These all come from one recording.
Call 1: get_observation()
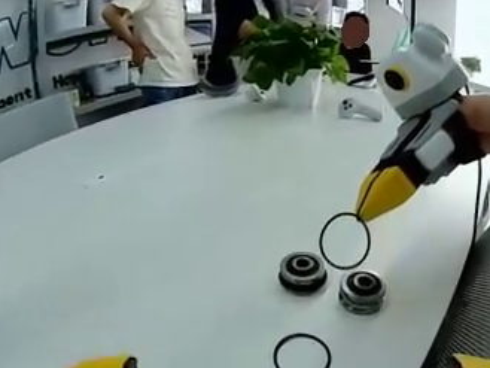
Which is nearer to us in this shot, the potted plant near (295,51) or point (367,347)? point (367,347)
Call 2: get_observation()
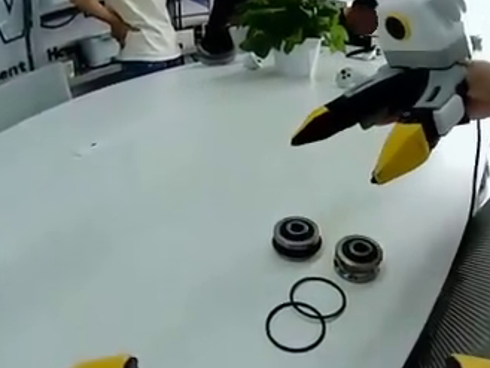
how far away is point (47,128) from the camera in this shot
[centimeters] About 73.3 cm.
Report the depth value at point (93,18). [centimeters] It's about 224.2 cm away.
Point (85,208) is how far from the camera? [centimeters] Maybe 37.1 cm.
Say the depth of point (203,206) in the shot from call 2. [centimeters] It's about 35.2 cm away.
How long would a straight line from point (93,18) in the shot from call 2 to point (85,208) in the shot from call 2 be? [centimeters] I get 265.2 cm.
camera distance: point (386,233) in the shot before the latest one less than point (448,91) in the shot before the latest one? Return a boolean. false
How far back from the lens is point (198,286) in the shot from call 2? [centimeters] Its depth is about 25.1 cm.
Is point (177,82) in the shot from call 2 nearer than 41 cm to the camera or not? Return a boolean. false
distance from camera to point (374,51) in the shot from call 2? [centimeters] Roughly 136.4 cm.
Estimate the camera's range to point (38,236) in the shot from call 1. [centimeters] Roughly 40.5 cm.
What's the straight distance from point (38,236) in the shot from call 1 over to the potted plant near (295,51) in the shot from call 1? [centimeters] Around 79.6 cm, point to point.
